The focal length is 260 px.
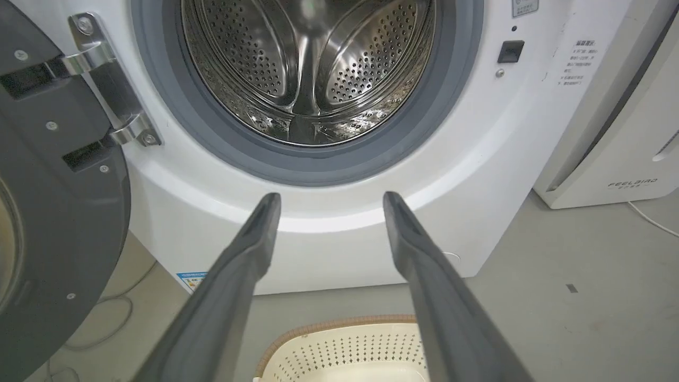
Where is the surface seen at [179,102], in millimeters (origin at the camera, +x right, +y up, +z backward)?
(-174, 92, -285)

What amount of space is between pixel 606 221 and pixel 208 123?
98.6 cm

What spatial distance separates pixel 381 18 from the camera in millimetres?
578

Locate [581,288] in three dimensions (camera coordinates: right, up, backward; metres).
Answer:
(0.552, -0.232, -0.559)

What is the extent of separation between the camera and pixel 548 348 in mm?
477

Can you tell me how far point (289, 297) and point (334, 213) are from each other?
281 mm

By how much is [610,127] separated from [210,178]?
0.795 meters

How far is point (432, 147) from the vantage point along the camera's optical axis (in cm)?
34.8

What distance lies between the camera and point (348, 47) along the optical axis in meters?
0.611

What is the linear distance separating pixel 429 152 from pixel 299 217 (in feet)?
0.719

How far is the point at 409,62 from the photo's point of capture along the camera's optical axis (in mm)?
633

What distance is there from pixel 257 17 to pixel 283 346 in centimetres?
62.9

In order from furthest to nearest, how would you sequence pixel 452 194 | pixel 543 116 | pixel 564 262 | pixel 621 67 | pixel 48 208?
pixel 564 262 > pixel 621 67 > pixel 452 194 > pixel 543 116 > pixel 48 208

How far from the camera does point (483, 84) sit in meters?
0.292

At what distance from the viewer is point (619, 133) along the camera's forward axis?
51.9cm

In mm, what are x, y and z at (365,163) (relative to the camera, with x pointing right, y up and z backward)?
(40, 30, -357)

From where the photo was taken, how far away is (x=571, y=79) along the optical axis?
0.270 meters

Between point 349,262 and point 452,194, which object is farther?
point 349,262

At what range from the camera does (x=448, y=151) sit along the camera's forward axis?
353 mm

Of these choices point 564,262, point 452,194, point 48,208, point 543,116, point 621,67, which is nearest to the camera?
point 48,208

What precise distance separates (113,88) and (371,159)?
0.304 meters

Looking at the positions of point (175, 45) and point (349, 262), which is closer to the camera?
point (175, 45)

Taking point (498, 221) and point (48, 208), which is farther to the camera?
point (498, 221)
